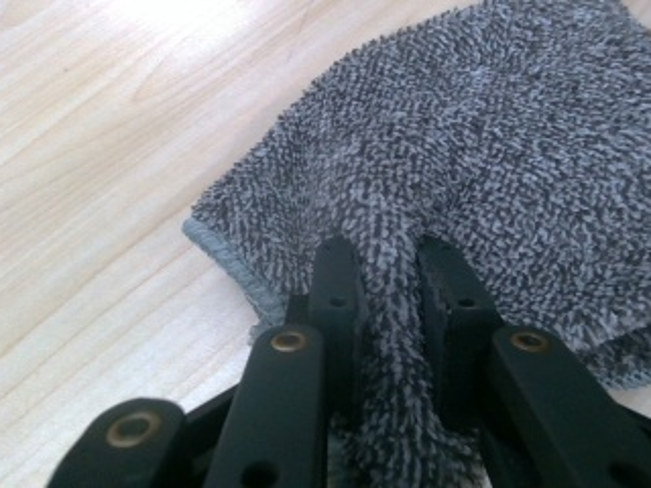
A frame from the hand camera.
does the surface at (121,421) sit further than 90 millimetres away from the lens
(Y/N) N.
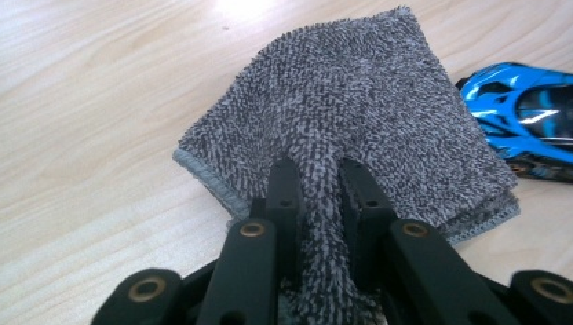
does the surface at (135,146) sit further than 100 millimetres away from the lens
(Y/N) Y.
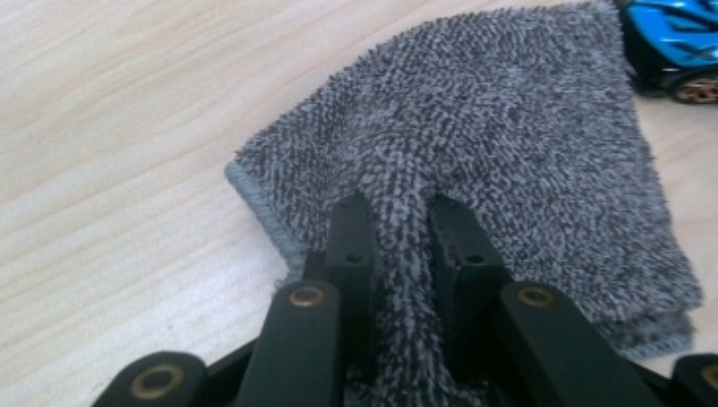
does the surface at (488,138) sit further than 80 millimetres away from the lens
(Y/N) Y.
